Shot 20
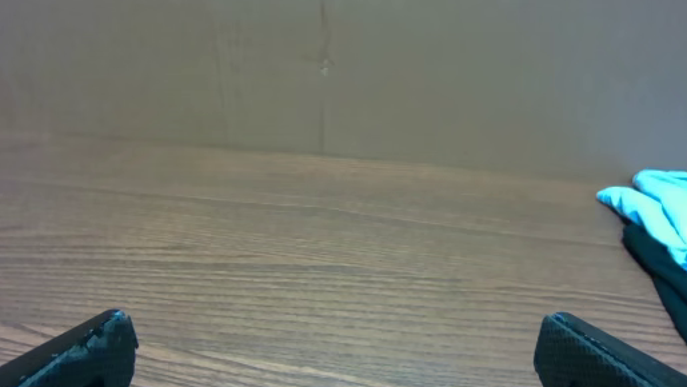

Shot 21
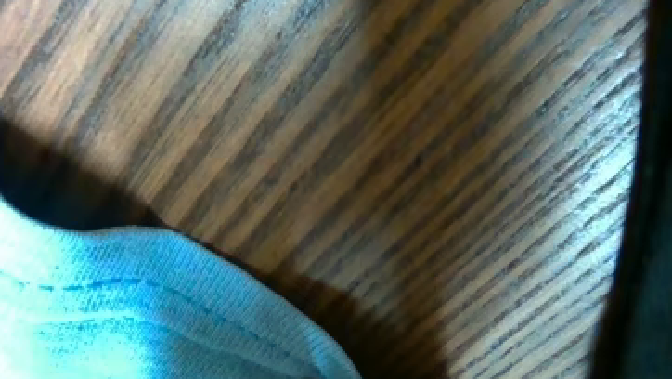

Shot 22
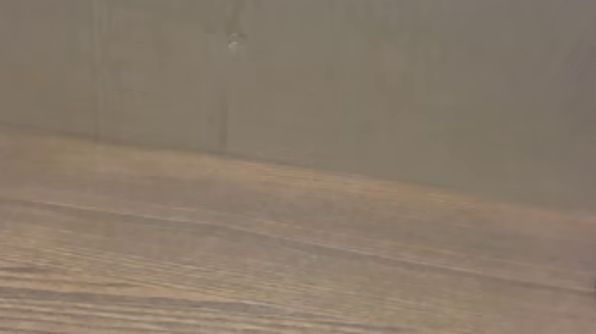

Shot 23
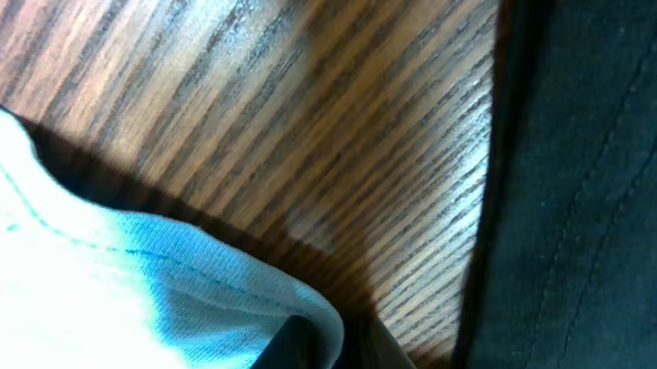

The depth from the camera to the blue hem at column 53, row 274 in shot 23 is 8.8cm.
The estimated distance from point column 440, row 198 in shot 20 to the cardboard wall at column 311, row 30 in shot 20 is 27.2cm.
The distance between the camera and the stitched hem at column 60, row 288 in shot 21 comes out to 8.5cm.
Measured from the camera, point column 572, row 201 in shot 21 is 7.6cm away.
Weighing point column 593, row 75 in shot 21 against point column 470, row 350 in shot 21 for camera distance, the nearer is point column 593, row 75 in shot 21.
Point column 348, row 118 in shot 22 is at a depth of 61.3cm.
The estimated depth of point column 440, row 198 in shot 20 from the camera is 54.1cm.
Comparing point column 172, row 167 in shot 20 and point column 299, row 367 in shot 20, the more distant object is point column 172, row 167 in shot 20.
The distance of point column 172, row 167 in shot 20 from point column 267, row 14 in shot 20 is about 24.2cm.
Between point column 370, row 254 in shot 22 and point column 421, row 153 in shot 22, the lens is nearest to point column 370, row 254 in shot 22.
